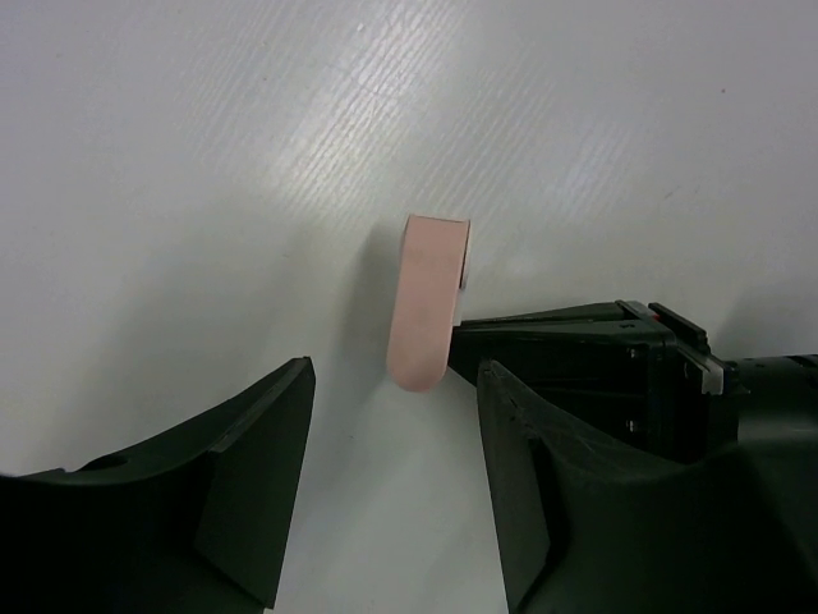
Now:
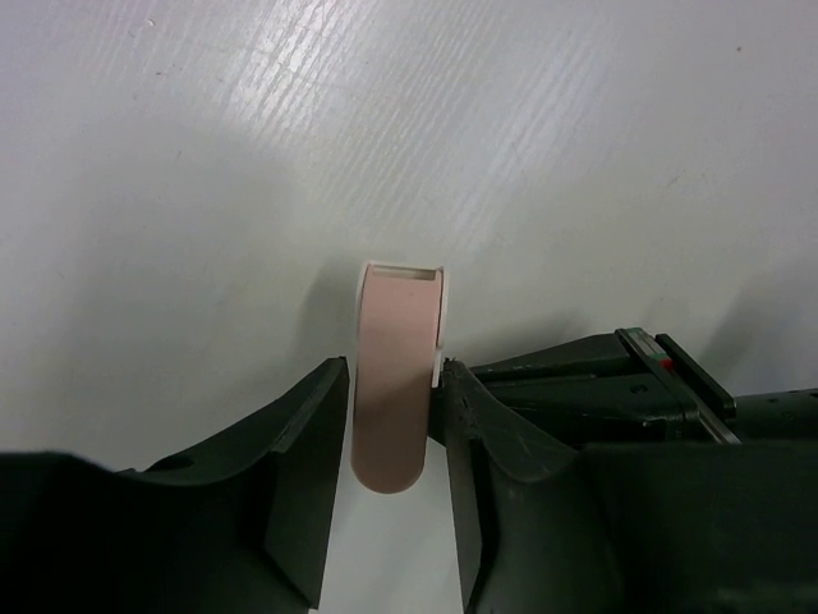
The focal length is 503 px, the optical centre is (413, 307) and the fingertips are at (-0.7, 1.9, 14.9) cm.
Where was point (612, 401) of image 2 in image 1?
[605, 332]
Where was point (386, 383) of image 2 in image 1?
[415, 294]
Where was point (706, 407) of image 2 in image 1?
[684, 343]
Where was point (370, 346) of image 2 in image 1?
[410, 263]
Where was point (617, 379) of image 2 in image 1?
[611, 322]
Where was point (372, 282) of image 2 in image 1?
[414, 221]
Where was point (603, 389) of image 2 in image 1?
[598, 326]
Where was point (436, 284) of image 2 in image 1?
[464, 226]
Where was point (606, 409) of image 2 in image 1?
[598, 336]
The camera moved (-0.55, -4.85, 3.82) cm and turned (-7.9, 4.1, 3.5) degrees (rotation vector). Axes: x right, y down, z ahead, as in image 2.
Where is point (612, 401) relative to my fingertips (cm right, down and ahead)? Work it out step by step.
In image 1: (605, 332)
Lens distortion: small
Corrected for the turn = (605, 332) rotated by (7.9, -4.1, -3.5) degrees = (565, 252)
Shift in y = 252 - 401 = -149 px
Pixels from centre = 252 - 307 = -55 px
Depth = (focal length * move down - pixels from centre * move ahead) / shift = (503 * (-4.85) - (-55) * 3.82) / (-149) = (-2439.55 - (-210.1)) / (-149) = -2229.45 / (-149) = 15.0 cm
Right of the camera = (x - centre x) * depth / focal length = (612 - 413) * 15.0 / 503 = 5.9 cm
Down from the camera = (y - centre y) * depth / focal length = (401 - 307) * 15.0 / 503 = 2.8 cm
From the fingertips = (right, down, depth) - fingertips = (5.9, 2.8, 15.0) - (-0.7, 1.9, 14.9) = (6.6, 0.9, 0.1) cm
Would the fingertips close on that exact spot? no
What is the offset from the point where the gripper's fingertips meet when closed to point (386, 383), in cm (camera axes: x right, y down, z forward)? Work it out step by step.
In image 1: (415, 294)
Lens distortion: small
Corrected for the turn = (415, 294) rotated by (7.9, -4.1, -3.5) degrees = (376, 225)
Shift in y = 225 - 383 = -158 px
Pixels from centre = 225 - 307 = -82 px
Depth = (focal length * move down - pixels from centre * move ahead) / shift = (503 * (-4.85) - (-82) * 3.82) / (-158) = (-2439.55 - (-313.24)) / (-158) = -2126.31 / (-158) = 13.5 cm
Right of the camera = (x - centre x) * depth / focal length = (386 - 413) * 13.5 / 503 = -0.7 cm
Down from the camera = (y - centre y) * depth / focal length = (383 - 307) * 13.5 / 503 = 2.0 cm
From the fingertips = (right, down, depth) - fingertips = (-0.7, 2.0, 13.5) - (-0.7, 1.9, 14.9) = (0.0, 0.1, -1.4) cm
Would the fingertips close on that exact spot? yes
